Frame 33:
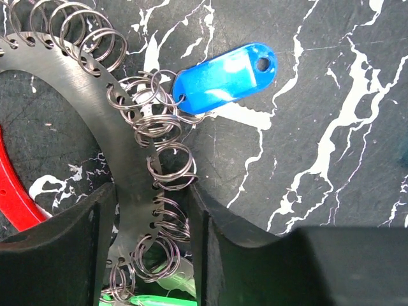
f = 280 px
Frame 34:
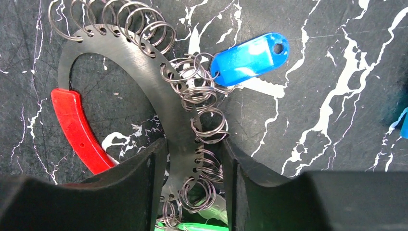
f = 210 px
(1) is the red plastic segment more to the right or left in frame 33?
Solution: left
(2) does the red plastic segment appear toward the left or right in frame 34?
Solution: left
